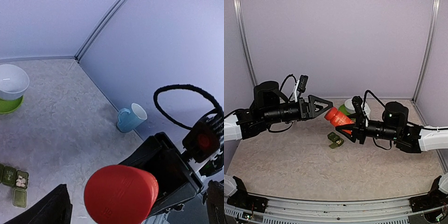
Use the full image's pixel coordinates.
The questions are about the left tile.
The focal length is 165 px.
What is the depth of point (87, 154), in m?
0.48
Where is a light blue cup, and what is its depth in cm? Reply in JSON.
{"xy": [130, 117], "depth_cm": 61.4}
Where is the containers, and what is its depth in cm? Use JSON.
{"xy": [8, 177], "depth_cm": 25.1}
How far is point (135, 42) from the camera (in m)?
0.72
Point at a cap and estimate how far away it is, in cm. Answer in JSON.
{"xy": [120, 193], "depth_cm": 10.7}
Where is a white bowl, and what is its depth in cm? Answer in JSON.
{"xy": [8, 80], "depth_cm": 37.5}
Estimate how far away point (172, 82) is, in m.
0.70
